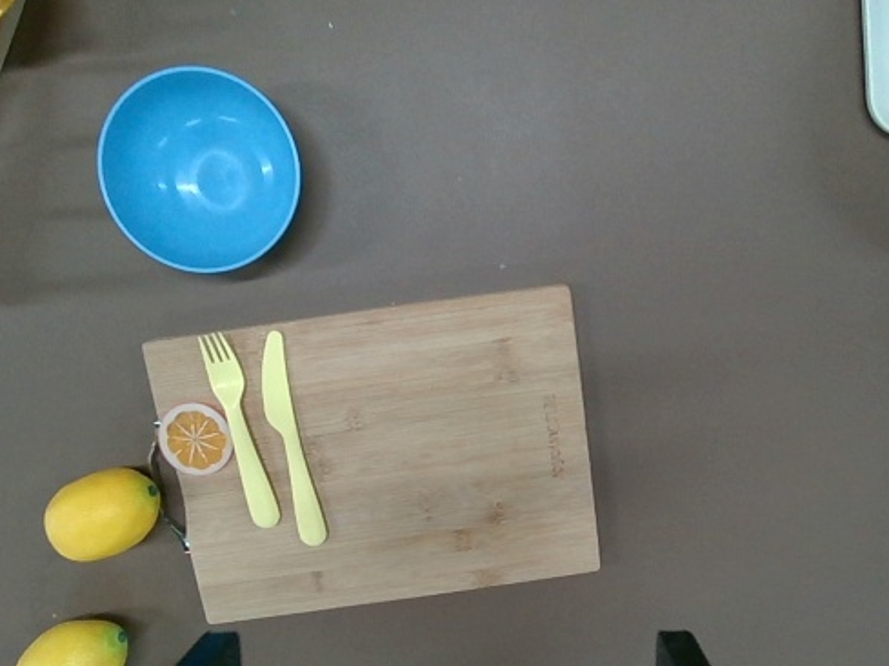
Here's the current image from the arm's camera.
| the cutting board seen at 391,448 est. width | 325mm |
